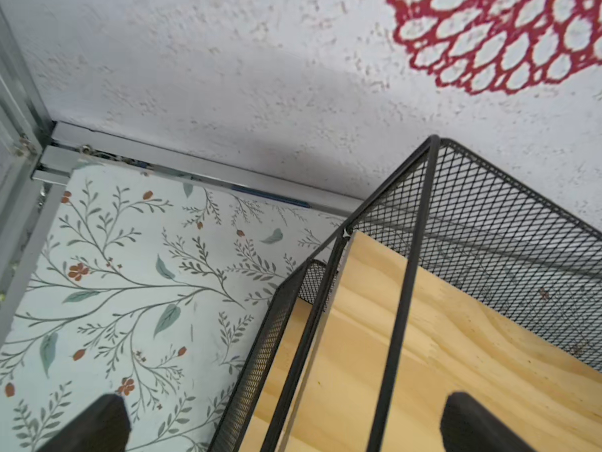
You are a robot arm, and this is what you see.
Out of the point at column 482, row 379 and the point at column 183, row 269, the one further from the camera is the point at column 183, row 269.
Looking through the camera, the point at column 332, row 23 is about 24 cm away.
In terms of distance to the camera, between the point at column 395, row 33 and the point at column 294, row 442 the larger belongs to the point at column 395, row 33.
